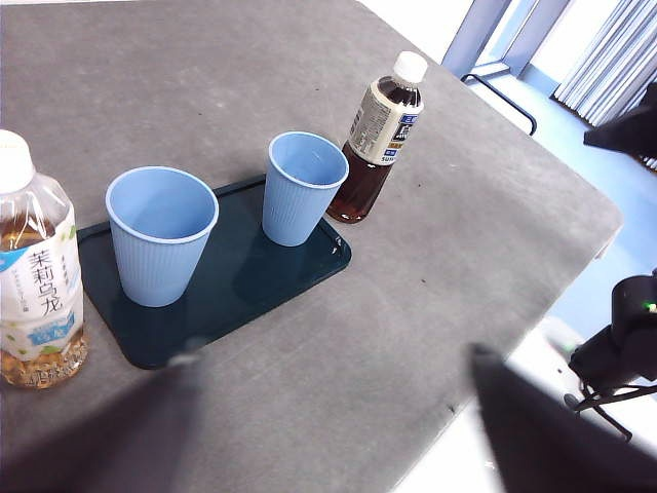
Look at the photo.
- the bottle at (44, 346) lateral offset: 20.3 cm left
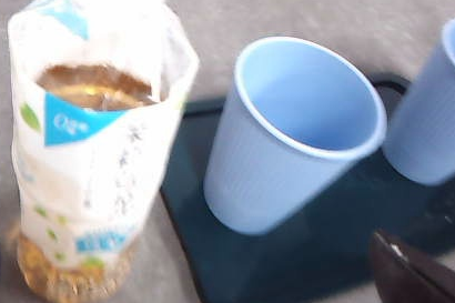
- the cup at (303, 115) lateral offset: 7.2 cm right
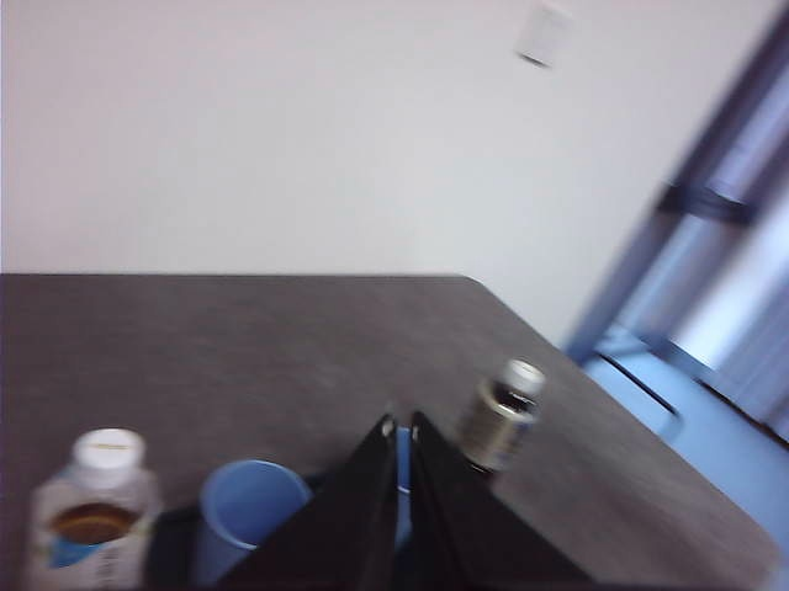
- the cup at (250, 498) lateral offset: 13.1 cm left
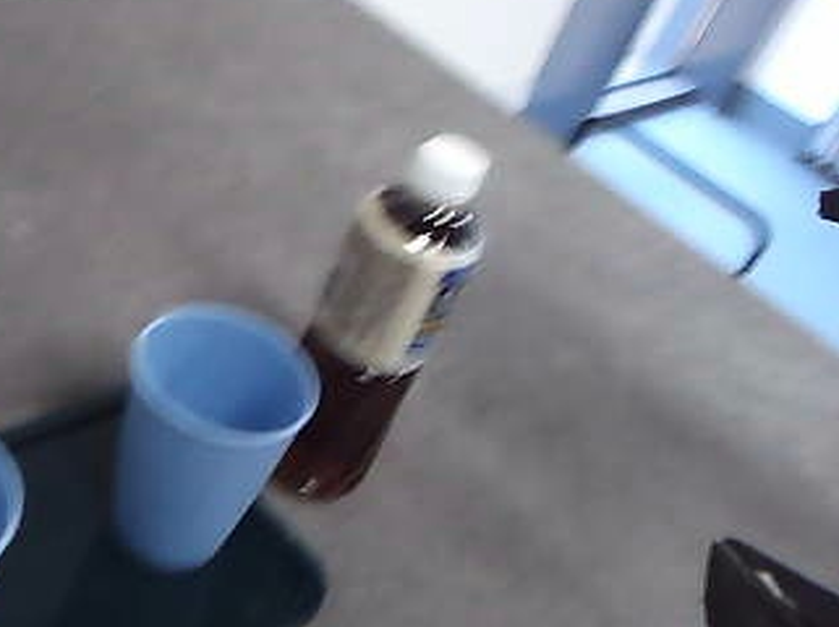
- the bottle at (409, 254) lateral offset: 6.0 cm right
